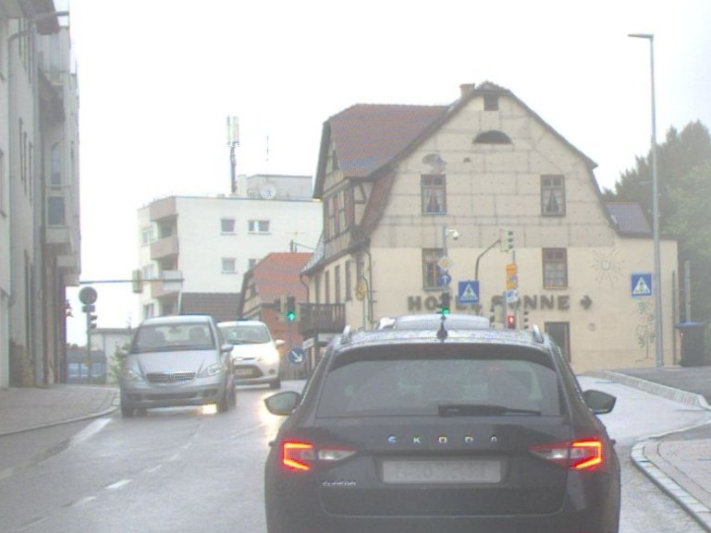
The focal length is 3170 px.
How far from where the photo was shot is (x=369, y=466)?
1489cm

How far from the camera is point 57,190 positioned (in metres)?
72.0

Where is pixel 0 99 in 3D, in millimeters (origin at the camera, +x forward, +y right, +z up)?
(58575, -6492, 3039)

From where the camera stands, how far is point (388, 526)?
1477 centimetres

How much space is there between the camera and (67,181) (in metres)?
68.1

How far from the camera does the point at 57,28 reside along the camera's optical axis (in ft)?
217

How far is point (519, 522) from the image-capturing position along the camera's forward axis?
1479 cm

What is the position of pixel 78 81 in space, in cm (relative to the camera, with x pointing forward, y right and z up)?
(7666, -664, 442)

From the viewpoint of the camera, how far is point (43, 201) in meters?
67.4

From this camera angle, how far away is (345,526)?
14.8m

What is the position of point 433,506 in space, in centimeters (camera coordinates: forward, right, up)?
(1477, 36, -111)

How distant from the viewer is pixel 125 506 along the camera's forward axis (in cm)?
2653
